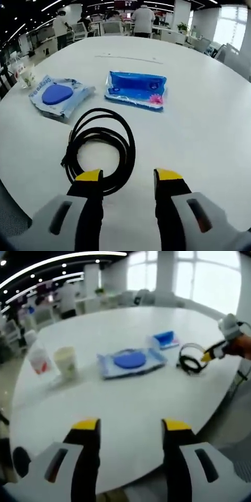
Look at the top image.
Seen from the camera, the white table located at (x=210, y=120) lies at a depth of 208 millimeters.
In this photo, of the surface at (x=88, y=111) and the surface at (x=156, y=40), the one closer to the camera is the surface at (x=88, y=111).
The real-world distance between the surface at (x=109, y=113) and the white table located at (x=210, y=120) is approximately 234 millimeters.
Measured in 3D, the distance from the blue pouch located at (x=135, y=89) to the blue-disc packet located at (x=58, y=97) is 192 millimeters.
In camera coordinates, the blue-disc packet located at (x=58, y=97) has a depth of 233 millimeters.
